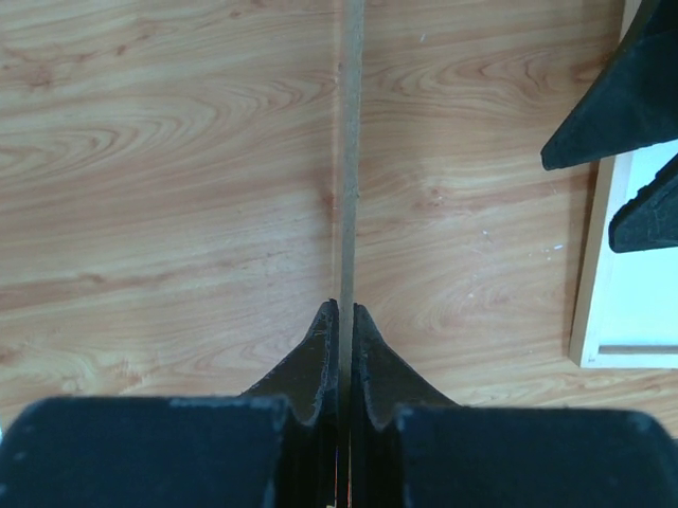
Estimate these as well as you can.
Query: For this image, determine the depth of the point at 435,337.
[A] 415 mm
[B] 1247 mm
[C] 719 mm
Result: [A] 415 mm
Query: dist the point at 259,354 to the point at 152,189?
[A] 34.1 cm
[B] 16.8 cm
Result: [B] 16.8 cm
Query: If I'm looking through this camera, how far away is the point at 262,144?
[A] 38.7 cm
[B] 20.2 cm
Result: [A] 38.7 cm
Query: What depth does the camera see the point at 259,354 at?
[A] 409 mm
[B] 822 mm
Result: [A] 409 mm
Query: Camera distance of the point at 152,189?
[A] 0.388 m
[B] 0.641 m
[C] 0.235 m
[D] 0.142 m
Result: [A] 0.388 m
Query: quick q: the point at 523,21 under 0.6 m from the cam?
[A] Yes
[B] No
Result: [A] Yes
